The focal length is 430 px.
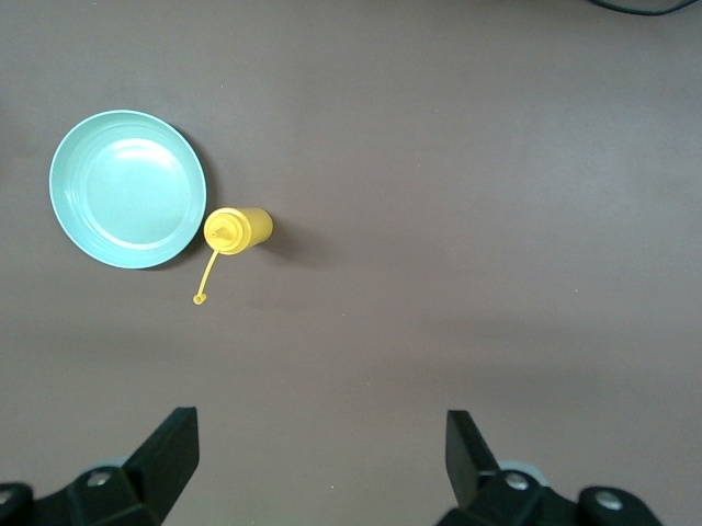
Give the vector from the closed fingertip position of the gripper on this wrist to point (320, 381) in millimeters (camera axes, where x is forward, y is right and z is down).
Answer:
(436, -36, 106)

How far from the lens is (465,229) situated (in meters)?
0.568

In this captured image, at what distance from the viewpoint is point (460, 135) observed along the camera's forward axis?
55.0 centimetres

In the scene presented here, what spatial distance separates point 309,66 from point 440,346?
1.349 ft

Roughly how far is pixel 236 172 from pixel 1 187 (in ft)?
1.032

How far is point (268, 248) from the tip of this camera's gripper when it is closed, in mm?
428

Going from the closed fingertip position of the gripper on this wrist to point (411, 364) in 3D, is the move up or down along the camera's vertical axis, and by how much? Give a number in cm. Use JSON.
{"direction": "down", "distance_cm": 8.0}

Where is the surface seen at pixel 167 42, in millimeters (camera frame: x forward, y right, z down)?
(533, -236, -283)

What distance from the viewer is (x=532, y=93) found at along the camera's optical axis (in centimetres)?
54.3

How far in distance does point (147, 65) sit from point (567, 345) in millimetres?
676

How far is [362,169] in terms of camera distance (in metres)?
0.556

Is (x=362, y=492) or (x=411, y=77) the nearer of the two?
(x=411, y=77)

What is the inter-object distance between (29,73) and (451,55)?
53.9 centimetres

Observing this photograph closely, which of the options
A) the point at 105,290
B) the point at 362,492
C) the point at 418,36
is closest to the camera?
the point at 418,36

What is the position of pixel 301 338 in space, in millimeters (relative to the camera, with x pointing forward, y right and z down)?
(590, -73, 102)

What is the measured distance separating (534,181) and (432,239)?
154mm

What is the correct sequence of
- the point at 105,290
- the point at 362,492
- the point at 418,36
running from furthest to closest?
the point at 362,492 → the point at 105,290 → the point at 418,36

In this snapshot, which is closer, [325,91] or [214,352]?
[325,91]

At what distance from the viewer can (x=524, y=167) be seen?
55.6 cm

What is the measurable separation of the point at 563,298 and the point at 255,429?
1.551 feet

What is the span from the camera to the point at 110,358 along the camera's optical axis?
1.950 ft

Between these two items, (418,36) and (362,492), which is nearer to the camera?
(418,36)

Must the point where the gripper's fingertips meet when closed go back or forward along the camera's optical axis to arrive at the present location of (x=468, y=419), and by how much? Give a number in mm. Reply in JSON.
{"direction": "back", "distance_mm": 27}

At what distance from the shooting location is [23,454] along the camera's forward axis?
2.016ft

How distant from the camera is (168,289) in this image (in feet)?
1.903

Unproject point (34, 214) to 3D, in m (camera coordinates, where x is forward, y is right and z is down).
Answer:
(0.564, -0.429, -0.068)

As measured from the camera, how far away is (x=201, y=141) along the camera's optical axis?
55.1 cm
